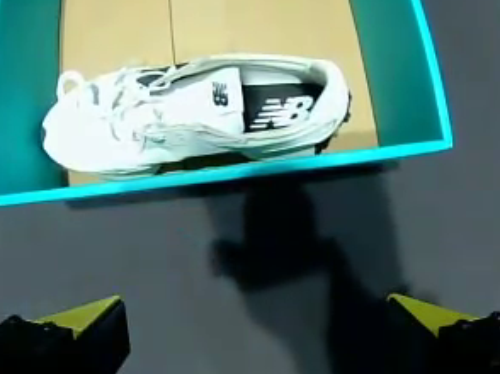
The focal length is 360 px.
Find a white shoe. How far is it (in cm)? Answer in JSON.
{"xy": [187, 114], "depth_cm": 27.5}
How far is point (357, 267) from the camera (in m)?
0.382
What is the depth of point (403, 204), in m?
0.387
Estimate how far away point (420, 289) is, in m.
0.384
